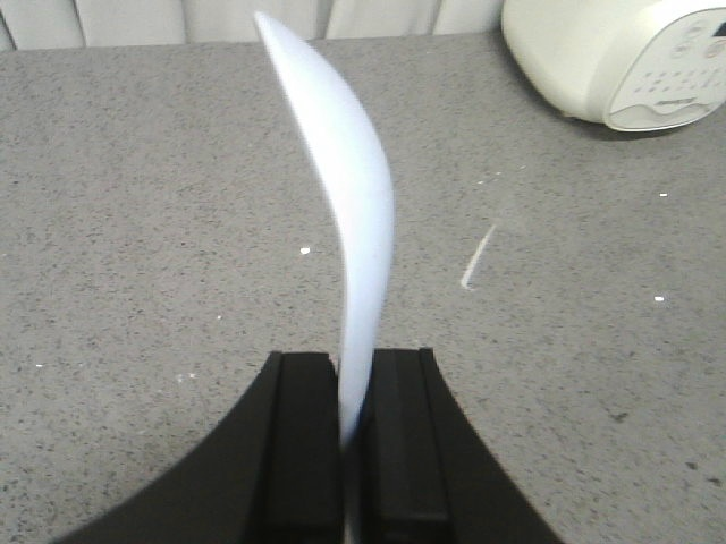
(1) How far off is the spot at [534, 22] from whoever took this picture in mm?
Solution: 540
(2) What's the depth of the spot at [405, 521] in this frame in mm?
Solution: 76
(3) What distance separates the spot at [606, 239] from the camera in mm?
Solution: 492
(4) Looking at this photo, is the spot at [393, 359] or the spot at [619, 83] farther from where the picture was taken?
Solution: spot at [619, 83]
(5) Looking at this photo, is the spot at [499, 67] farther from the camera than the spot at [92, 349]?
Solution: Yes.
(6) Taking depth into account, what's the distance between the spot at [534, 22] and the spot at [499, 67] in mm?
Solution: 74
(7) Please compute the straight-line distance between the spot at [606, 239] and the spot at [393, 359]. In mm, please.
Solution: 442
(8) How far is the spot at [92, 349] to the spot at [405, 521] in mm?
Solution: 350
